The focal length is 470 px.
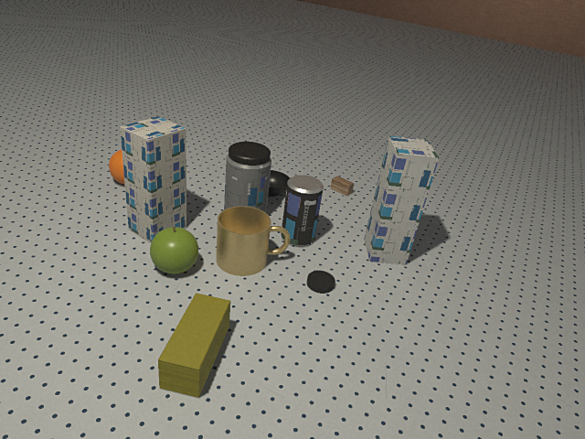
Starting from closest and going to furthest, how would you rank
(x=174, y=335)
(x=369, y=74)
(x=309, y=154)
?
(x=174, y=335), (x=309, y=154), (x=369, y=74)

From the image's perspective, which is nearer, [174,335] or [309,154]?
[174,335]

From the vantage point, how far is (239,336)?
67.5 centimetres

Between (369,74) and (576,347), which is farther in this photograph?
(369,74)

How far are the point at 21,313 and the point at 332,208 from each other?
613mm

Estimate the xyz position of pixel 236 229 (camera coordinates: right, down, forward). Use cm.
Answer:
(-10.1, 1.7, 83.8)

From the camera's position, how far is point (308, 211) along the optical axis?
0.837 m

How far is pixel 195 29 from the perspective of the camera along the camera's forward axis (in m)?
2.411

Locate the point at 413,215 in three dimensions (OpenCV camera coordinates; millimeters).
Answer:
(211, -7, 813)

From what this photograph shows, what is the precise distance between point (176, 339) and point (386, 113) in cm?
124.3

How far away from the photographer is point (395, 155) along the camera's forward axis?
0.760m

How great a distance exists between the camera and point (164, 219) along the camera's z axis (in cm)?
82.6

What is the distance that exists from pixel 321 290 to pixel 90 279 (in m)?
0.371

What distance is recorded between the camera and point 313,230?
0.870 m

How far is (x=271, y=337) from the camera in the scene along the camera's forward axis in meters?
0.679

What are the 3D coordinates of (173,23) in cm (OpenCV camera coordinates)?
(-63.6, -104.5, 248.3)

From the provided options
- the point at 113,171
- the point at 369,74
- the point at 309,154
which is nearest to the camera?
the point at 113,171

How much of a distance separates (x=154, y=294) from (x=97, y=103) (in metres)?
0.875

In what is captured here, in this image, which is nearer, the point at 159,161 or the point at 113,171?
the point at 159,161

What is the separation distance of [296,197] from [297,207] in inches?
0.78

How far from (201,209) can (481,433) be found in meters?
0.628

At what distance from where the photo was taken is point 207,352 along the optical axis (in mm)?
580

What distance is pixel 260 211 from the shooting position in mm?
813
